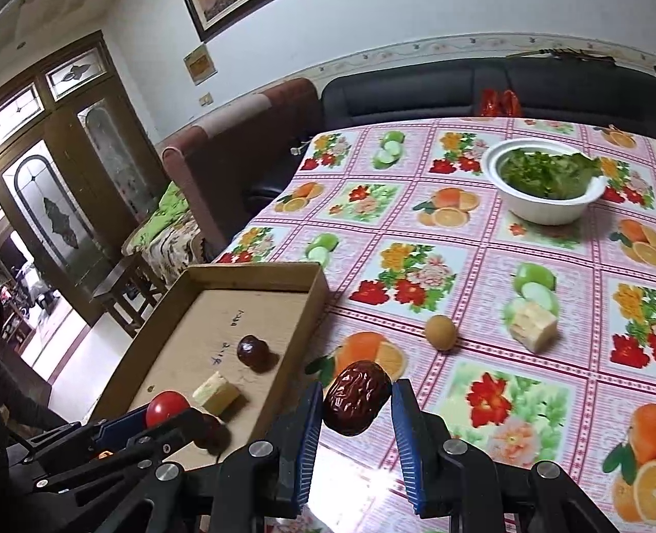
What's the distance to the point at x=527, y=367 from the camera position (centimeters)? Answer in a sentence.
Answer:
From where the picture was taken, the point at x=527, y=367 is about 18.9 cm away.
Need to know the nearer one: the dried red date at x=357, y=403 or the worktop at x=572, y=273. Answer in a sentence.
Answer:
The nearer to the camera, of the dried red date at x=357, y=403 and the worktop at x=572, y=273, is the dried red date.
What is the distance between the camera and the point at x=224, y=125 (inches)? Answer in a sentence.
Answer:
The point at x=224, y=125 appears at a camera distance of 51.3 in.
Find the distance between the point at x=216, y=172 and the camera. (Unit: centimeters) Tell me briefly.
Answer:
The point at x=216, y=172 is at a depth of 132.7 cm.
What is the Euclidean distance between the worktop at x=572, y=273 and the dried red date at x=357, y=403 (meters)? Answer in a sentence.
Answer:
The real-world distance between the worktop at x=572, y=273 and the dried red date at x=357, y=403 is approximately 0.254 m.
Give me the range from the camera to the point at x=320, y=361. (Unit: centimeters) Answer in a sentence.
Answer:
Relative to the camera, the point at x=320, y=361 sits at a depth of 26.1 cm.
